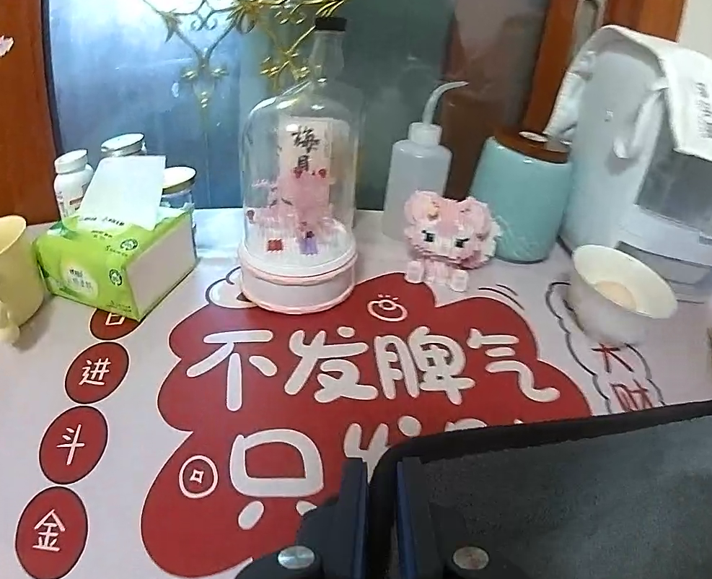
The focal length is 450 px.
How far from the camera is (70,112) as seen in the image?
1.499ft

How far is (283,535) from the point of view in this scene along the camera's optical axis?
220 millimetres

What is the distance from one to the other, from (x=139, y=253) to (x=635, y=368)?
457 mm

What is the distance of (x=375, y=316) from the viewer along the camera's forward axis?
38.5 centimetres

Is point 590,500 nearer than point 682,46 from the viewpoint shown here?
Yes

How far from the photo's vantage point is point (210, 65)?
475mm

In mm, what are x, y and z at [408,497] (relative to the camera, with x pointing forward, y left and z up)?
(95, -12, -48)

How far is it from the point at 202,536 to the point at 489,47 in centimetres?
57.0

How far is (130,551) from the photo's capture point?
19.7 cm

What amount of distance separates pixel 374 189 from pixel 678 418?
0.46 meters

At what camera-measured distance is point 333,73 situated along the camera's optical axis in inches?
16.16

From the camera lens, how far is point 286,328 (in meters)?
0.36

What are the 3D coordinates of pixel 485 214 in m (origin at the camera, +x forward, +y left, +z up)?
(0.404, -0.121, 0.073)

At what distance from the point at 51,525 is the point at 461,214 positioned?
0.41 metres

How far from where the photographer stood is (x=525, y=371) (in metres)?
0.34

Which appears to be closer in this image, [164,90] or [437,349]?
[437,349]

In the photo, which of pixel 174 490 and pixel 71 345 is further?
pixel 71 345

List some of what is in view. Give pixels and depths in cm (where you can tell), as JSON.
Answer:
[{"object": "pink brick-built toy", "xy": [451, 234], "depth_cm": 40.4}, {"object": "glass dome", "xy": [300, 189]}, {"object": "squeeze bottle", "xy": [416, 175], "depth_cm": 44.7}, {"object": "teal canister", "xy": [520, 196], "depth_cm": 44.1}, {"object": "green tissue box", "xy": [115, 260], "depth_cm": 32.1}, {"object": "towel", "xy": [605, 520]}]
